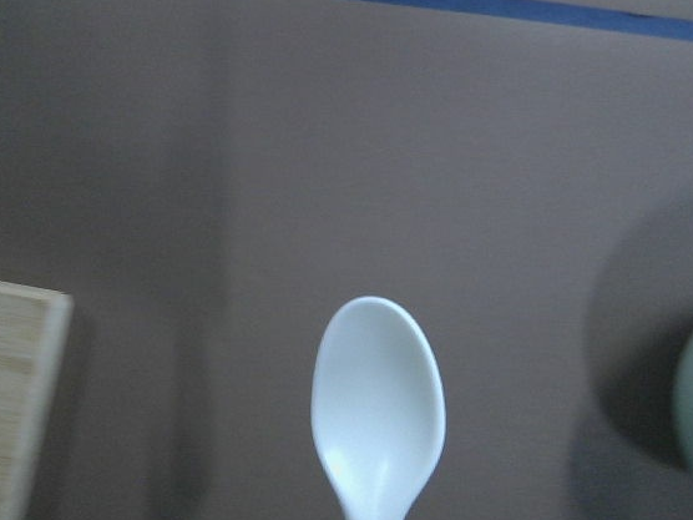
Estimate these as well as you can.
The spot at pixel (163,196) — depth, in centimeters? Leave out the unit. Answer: 26.5
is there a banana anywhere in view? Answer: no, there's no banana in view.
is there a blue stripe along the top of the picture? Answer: yes, a blue stripe runs along the top.
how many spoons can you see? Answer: just one
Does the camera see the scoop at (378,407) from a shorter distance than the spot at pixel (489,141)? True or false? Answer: True
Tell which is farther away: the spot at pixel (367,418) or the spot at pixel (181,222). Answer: spot at pixel (181,222)
